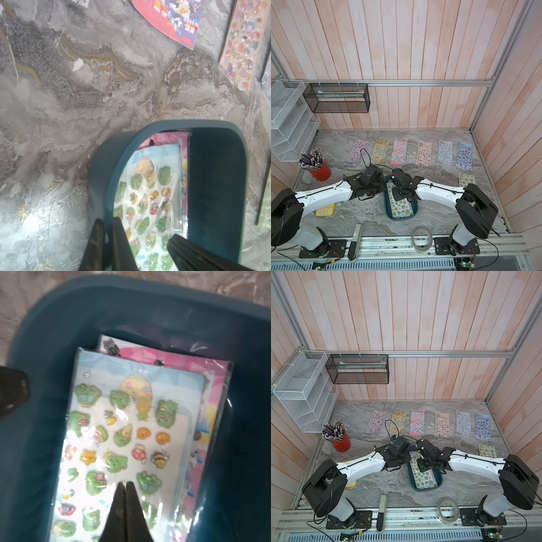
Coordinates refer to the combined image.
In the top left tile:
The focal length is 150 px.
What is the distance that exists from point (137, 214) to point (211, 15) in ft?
0.857

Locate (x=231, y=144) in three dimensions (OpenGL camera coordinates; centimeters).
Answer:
(9.5, -0.9, -17.5)

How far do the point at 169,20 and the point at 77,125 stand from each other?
0.512ft

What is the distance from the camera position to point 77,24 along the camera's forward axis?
12.6 centimetres

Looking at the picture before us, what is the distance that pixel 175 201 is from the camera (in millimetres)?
198

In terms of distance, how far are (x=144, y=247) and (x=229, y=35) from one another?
11.66 inches

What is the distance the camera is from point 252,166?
349mm

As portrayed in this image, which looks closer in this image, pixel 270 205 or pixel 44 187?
pixel 44 187

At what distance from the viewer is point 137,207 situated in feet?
0.516

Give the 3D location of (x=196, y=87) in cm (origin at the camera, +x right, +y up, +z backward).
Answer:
(8.0, 6.1, -22.8)

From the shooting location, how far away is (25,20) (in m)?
0.102

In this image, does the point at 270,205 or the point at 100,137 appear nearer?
the point at 100,137

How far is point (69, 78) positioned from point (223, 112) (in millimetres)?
242

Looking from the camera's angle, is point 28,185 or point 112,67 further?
point 112,67

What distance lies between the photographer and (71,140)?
12.9 centimetres

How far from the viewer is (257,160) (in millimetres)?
360

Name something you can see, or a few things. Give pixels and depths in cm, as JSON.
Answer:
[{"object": "storage box", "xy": [216, 188], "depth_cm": 19.6}]

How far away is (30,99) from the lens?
0.353 feet
